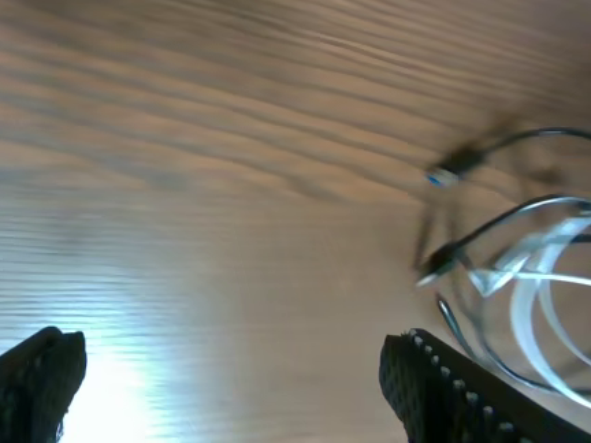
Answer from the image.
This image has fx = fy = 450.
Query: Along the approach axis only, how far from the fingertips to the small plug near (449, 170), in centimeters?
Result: Roughly 20.8 centimeters.
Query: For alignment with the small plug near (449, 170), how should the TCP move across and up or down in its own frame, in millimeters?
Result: You'd move 145 millimeters right and 43 millimeters down.
